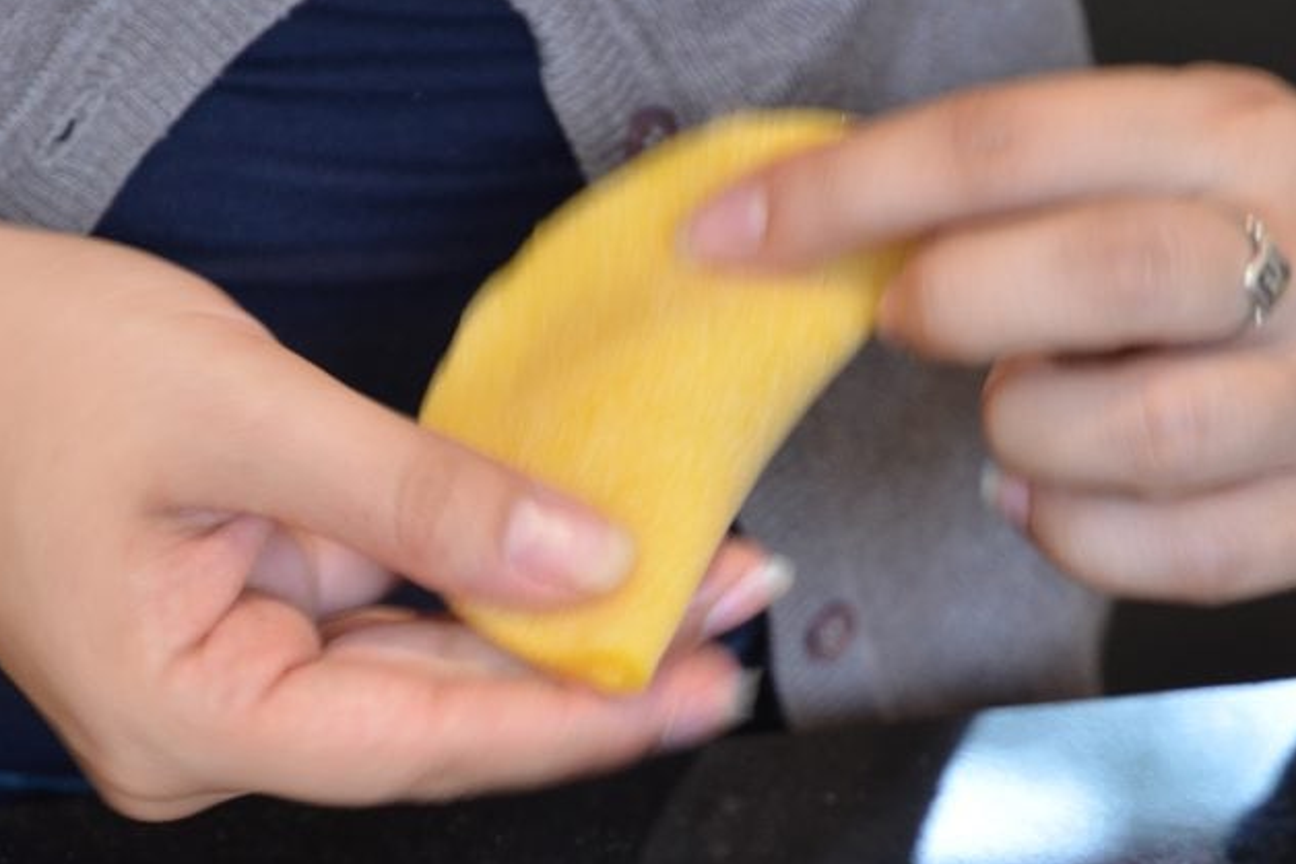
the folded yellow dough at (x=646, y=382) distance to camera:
557 mm
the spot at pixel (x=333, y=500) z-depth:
533 mm
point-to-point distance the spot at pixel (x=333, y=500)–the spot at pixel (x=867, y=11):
272 mm
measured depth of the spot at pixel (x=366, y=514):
533 mm
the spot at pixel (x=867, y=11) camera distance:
759 mm
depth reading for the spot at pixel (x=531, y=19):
687 mm
